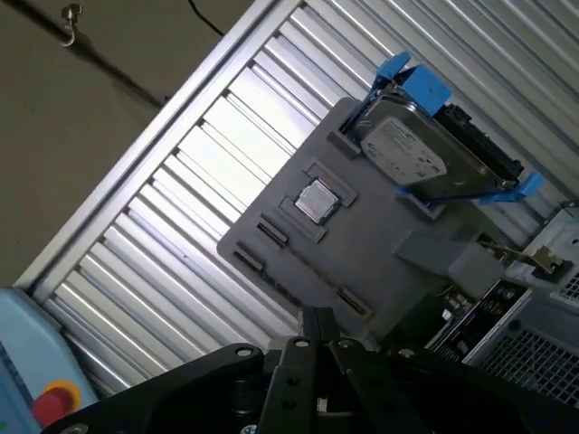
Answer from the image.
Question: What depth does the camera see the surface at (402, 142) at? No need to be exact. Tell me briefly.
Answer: 26 centimetres from the camera.

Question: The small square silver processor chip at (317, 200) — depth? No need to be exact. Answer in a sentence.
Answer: I'd say 35 centimetres.

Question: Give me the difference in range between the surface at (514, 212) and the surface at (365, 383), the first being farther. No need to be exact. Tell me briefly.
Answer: By about 28 centimetres.

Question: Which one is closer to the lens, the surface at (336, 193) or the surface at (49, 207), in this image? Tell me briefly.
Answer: the surface at (336, 193)

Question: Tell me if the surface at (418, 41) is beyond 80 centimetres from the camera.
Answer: no

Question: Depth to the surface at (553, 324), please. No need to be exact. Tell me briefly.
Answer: Approximately 27 centimetres.

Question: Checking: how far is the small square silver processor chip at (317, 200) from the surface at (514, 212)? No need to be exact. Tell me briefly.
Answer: Somewhere around 21 centimetres.

